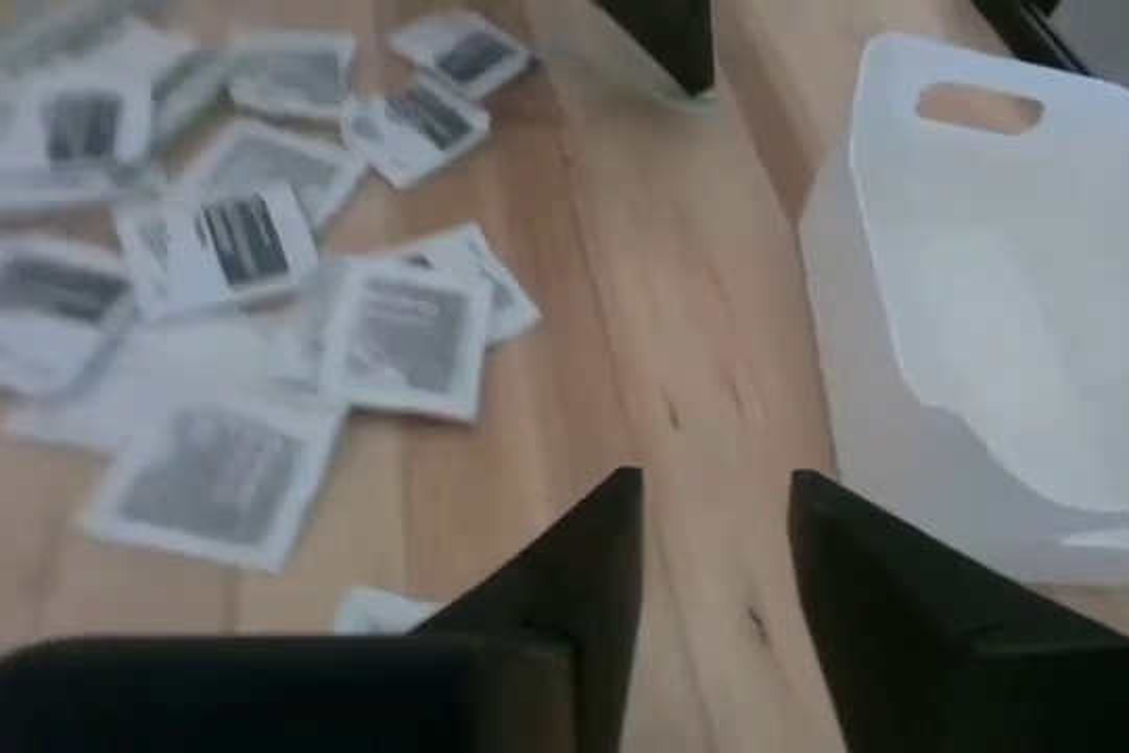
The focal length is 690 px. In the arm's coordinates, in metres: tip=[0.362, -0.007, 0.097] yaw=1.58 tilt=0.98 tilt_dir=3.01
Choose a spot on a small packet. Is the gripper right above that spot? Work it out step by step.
Small packet: pixel (218, 252)
Going straight down, the gripper lands at: (629, 648)
Error right in the picture ≈ -0.148 m
Error up in the picture ≈ 0.119 m
Picture right, in the arm's axes = (cos(yaw), sin(yaw)) = (cos(1.58), sin(1.58)) = (-0.009, 1.000)
Picture up, in the arm's axes = (-sin(yaw), cos(yaw)) = (-1.000, -0.009)
Move = error right * picture right + error up * picture up = -0.148 * (-0.009, 1.000) + 0.119 * (-1.000, -0.009) = (-0.118, -0.149) m
Goal = tip + move = (0.362, -0.007) + (-0.118, -0.149) = (0.244, -0.156) m
Distance to move = sqrt((-0.118)^2 + (-0.149)^2) = 0.190 m
Lined up (within 0.02 m)? 0.190 >= 0.02, so no
